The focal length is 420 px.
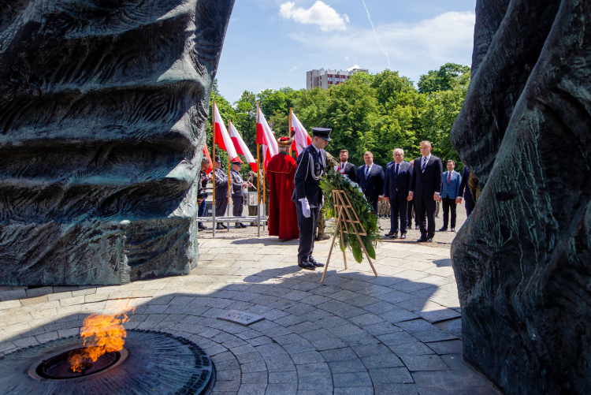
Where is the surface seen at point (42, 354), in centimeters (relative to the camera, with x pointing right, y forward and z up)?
(-191, 315, -119)

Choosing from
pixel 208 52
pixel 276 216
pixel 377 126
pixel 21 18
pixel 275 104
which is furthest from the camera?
pixel 275 104

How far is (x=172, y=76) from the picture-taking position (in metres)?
5.54

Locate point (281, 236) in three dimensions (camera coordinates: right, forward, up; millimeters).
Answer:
(-300, 9055, -857)

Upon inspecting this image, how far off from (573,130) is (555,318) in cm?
104

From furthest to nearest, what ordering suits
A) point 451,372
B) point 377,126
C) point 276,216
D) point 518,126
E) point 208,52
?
point 377,126 > point 276,216 > point 208,52 > point 451,372 > point 518,126

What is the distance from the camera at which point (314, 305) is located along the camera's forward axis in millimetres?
4605

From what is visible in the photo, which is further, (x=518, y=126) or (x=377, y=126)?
(x=377, y=126)

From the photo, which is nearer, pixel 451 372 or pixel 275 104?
pixel 451 372

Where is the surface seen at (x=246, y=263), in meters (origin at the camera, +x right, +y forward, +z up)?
(-0.80, 6.77, -1.08)

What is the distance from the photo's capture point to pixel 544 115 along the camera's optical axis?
7.64 feet

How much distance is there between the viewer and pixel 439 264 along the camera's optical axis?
21.0 ft

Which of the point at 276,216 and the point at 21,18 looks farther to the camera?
the point at 276,216

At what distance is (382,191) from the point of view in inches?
442

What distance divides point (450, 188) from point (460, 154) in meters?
9.01

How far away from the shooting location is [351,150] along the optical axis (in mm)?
37000

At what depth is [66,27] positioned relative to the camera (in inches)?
205

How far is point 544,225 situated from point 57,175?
5.64 meters

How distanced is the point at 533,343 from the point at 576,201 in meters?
0.88

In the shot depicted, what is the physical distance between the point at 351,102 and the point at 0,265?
116 ft

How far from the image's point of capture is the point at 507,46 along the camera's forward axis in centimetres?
290

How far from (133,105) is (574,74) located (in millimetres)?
5082

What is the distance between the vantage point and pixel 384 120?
36094mm
